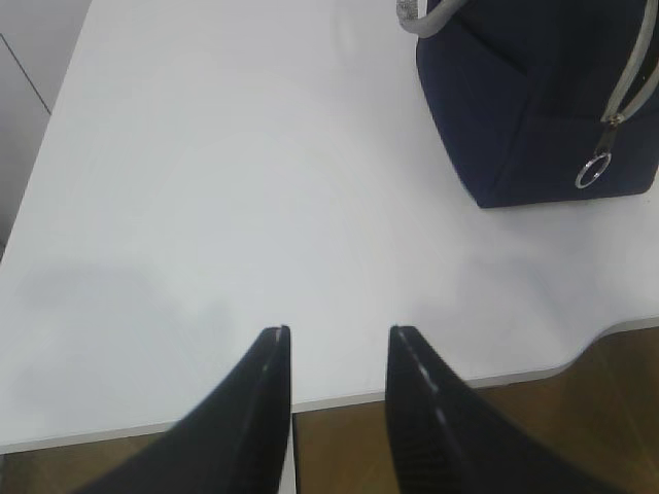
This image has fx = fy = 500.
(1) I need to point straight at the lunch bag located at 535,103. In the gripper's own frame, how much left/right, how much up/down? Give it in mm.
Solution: right by 128 millimetres; up by 31 millimetres
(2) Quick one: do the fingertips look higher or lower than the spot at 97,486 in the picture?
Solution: higher
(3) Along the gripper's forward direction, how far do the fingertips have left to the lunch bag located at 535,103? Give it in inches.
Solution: 9.3 inches
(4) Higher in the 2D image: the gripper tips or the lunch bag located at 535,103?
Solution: the lunch bag located at 535,103
